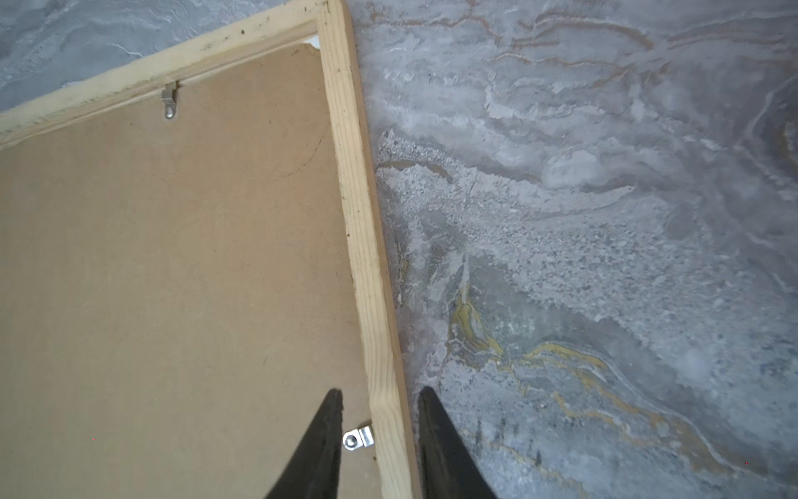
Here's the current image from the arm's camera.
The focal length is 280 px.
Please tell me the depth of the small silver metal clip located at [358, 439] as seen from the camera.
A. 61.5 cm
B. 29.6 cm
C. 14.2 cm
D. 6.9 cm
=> C
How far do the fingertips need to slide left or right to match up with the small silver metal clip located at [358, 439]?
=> left: 0.9 cm
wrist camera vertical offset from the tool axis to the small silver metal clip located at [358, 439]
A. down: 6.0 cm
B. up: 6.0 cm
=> A
